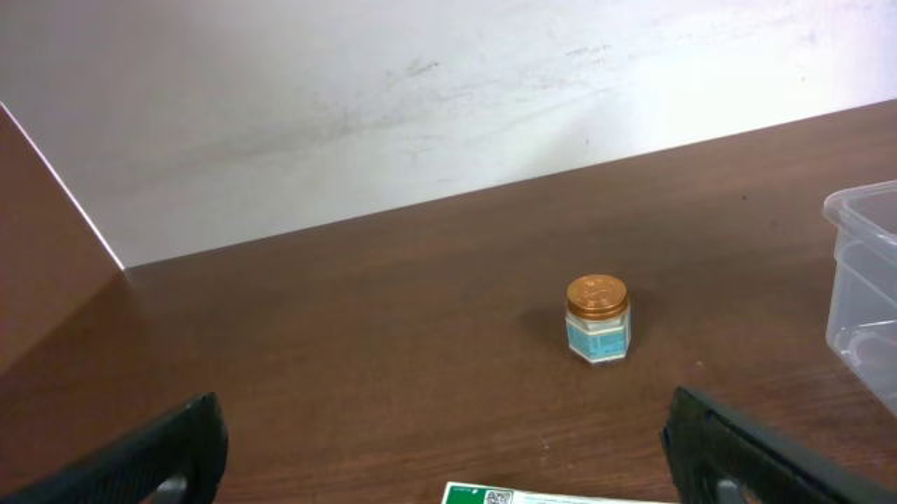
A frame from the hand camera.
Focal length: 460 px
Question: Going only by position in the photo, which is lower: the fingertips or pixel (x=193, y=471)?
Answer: pixel (x=193, y=471)

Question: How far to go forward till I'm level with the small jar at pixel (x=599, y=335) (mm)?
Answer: 177 mm

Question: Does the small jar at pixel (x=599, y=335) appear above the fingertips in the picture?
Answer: yes

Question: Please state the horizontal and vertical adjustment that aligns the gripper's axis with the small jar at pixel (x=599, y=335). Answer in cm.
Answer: right: 10.0 cm and down: 11.0 cm

